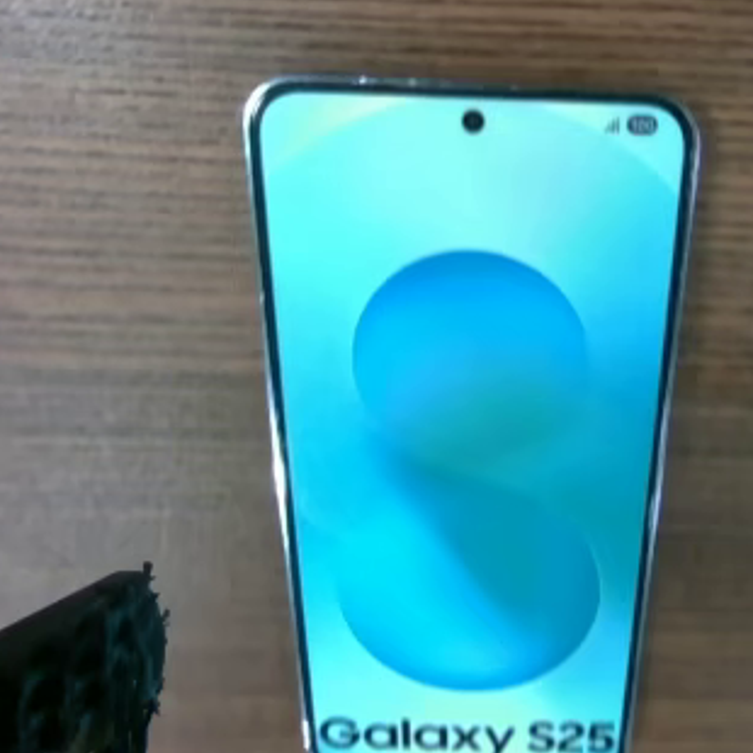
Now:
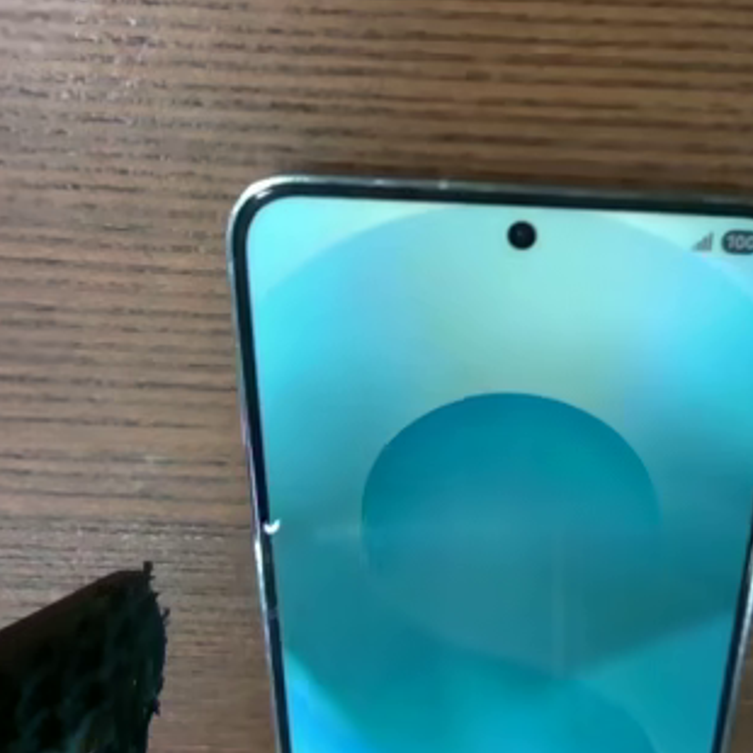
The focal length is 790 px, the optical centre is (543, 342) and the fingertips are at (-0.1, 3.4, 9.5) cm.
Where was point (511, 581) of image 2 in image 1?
[473, 412]
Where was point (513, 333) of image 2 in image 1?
[469, 203]
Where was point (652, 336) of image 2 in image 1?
[577, 203]
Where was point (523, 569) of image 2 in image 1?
[483, 401]
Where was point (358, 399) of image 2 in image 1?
[350, 260]
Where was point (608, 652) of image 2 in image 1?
[552, 474]
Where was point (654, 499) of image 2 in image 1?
[584, 341]
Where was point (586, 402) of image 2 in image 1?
[529, 257]
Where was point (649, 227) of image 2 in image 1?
[571, 114]
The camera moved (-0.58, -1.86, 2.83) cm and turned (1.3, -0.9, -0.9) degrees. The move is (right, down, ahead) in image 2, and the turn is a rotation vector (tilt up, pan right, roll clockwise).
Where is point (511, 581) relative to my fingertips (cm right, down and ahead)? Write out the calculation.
Same point in image 1: (473, 412)
Lens distortion: small
With the camera's turn undone = (473, 412) rotated by (-1.3, 0.9, 0.9) degrees = (484, 429)
Shift in y = 429 - 581 = -152 px
Pixels from centre = 429 - 342 = 87 px
Depth = (focal length × move down - pixels from centre × move ahead) / shift = (790 × (-1.86) - 87 × 2.83) / (-152) = (-1469.4 - 246.21) / (-152) = -1715.61 / (-152) = 11.3 cm
Right of the camera = (x - centre x) × depth / focal length = (511 - 543) × 11.3 / 790 = -0.5 cm
Down from the camera = (y - centre y) × depth / focal length = (581 - 342) × 11.3 / 790 = 3.4 cm
From the fingertips = (right, down, depth) - fingertips = (-0.5, 3.4, 11.3) - (-0.1, 3.4, 9.5) = (-0.4, 0.0, 1.8) cm
Between the fingers? no
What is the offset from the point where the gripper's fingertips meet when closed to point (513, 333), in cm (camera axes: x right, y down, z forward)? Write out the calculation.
Same point in image 1: (469, 203)
Lens distortion: small
With the camera's turn undone = (469, 203) rotated by (-1.3, 0.9, 0.9) degrees = (484, 221)
Shift in y = 221 - 333 = -112 px
Pixels from centre = 221 - 342 = -121 px
Depth = (focal length × move down - pixels from centre × move ahead) / shift = (790 × (-1.86) - (-121) × 2.83) / (-112) = (-1469.4 - (-342.43)) / (-112) = -1126.97 / (-112) = 10.1 cm
Right of the camera = (x - centre x) × depth / focal length = (513 - 543) × 10.1 / 790 = -0.4 cm
Down from the camera = (y - centre y) × depth / focal length = (333 - 342) × 10.1 / 790 = -0.1 cm
From the fingertips = (right, down, depth) - fingertips = (-0.4, -0.1, 10.1) - (-0.1, 3.4, 9.5) = (-0.3, -3.5, 0.6) cm
Between the fingers? no
